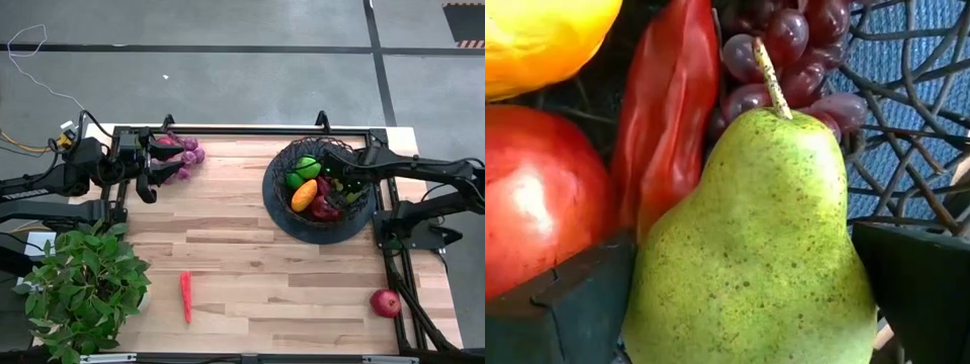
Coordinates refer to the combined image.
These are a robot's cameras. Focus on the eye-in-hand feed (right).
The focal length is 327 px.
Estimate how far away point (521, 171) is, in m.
0.088
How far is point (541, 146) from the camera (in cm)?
9.4
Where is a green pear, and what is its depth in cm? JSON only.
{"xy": [753, 243], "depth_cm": 8.4}
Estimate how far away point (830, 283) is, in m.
0.083
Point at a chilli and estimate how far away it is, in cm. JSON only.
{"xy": [667, 111], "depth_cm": 11.7}
